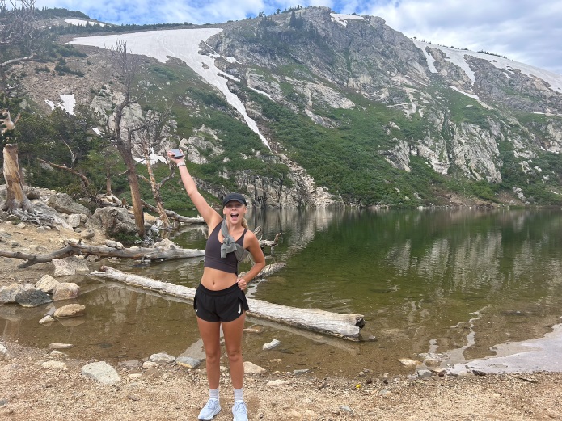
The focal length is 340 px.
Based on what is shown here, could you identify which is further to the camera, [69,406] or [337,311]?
[337,311]

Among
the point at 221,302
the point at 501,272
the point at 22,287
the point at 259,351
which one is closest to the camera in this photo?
the point at 221,302

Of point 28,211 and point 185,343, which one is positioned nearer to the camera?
point 185,343

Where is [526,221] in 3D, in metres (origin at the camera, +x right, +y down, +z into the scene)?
(38.46, 1.78, 52.80)

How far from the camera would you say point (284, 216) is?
6278cm

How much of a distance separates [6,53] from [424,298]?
318ft

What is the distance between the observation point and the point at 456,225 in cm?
4600

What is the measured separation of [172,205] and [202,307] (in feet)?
202

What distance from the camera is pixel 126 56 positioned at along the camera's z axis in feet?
81.7

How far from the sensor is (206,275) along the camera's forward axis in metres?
4.42

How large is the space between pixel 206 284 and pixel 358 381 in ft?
12.5

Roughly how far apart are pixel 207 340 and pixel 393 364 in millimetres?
4583

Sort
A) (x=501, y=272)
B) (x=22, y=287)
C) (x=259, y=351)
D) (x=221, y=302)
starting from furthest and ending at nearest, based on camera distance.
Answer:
(x=501, y=272) > (x=22, y=287) > (x=259, y=351) > (x=221, y=302)

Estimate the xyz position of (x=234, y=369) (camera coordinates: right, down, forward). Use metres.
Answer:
(-0.62, 2.13, 4.51)

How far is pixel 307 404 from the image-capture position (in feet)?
16.5

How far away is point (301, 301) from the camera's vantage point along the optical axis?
1242 cm

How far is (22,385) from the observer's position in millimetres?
5204

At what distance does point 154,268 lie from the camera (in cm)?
1659

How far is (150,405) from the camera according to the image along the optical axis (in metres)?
4.76

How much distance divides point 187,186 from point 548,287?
16.9 meters

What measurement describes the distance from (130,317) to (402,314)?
8.33 meters

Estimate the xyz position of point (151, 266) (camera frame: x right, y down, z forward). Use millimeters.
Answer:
(-6565, 2831, 17086)

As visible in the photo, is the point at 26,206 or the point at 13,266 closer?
the point at 13,266
